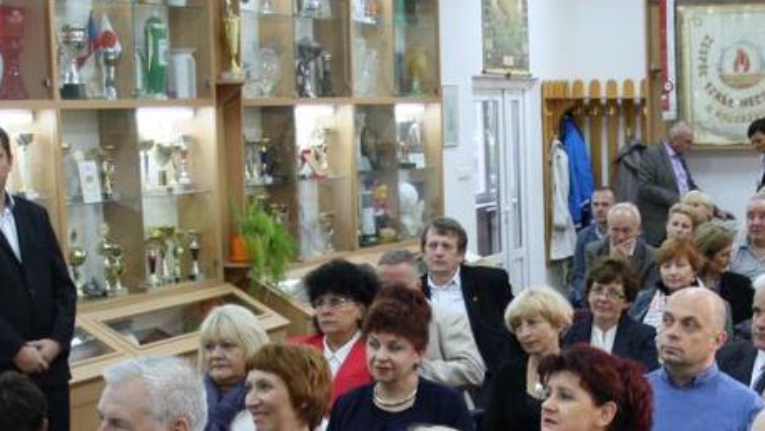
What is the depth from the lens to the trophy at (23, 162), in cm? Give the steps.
Edge pixels: (18, 133), (24, 196)
Actual size across the view ≈ 32.3 cm
Size in the image = sqrt((24 - 18)^2 + (196 - 133)^2) = 63 px
Focal length ≈ 1630 px
Distance = focal length * actual size / size in the image = 1630 * 32.3 / 63 = 835.7 cm
